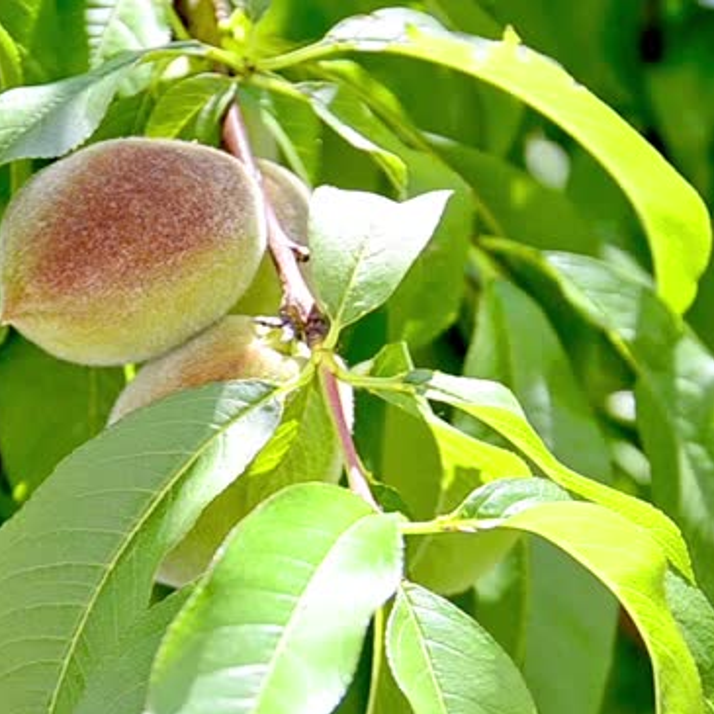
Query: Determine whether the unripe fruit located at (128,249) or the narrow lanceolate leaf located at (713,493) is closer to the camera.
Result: The unripe fruit.
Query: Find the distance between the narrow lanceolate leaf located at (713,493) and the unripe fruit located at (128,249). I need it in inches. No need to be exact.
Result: 5 in.
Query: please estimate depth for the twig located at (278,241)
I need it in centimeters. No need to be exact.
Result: 51 cm.
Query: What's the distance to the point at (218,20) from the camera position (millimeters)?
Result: 562 mm.
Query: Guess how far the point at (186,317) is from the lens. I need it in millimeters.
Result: 493 mm.
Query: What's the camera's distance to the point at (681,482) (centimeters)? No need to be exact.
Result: 57 cm.
